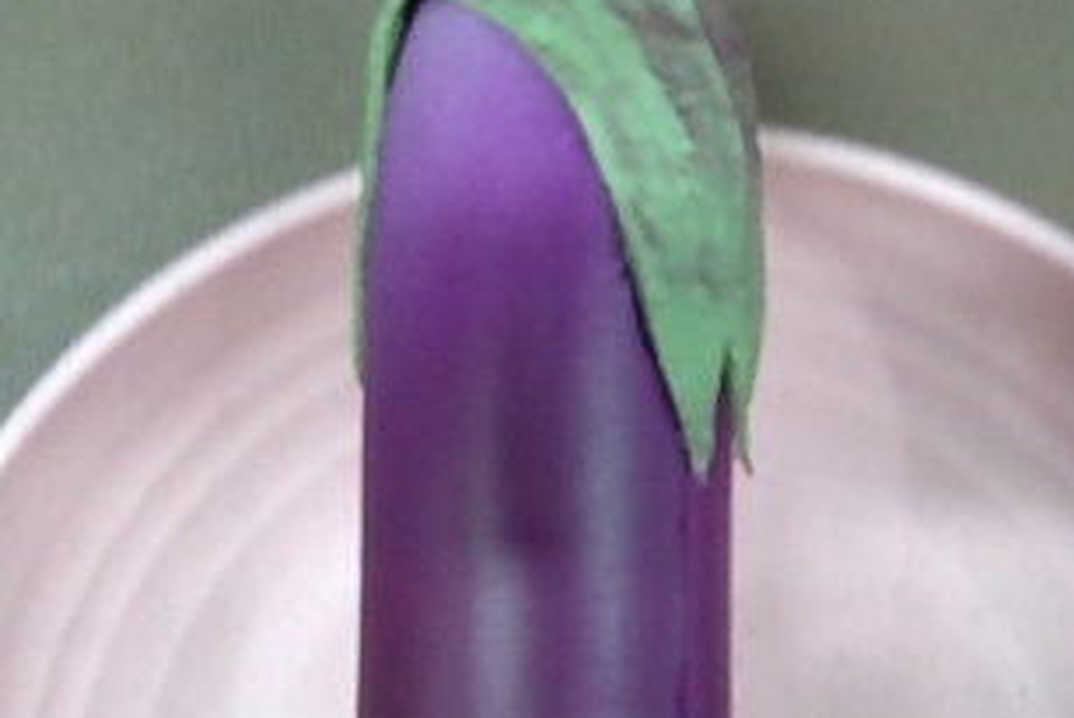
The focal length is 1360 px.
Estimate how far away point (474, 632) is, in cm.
10.2
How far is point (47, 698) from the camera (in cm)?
17.7
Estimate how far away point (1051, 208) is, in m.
0.19
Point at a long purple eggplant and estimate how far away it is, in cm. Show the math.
Location: (557, 232)
Edges: (365, 511), (729, 523)
Apparent size = √((729 − 365)² + (523 − 511)²) = 364 px
Actual size ≈ 2.9 cm
Depth = focal length × actual size / apparent size = 1360 × 2.9 / 364 = 10.8 cm
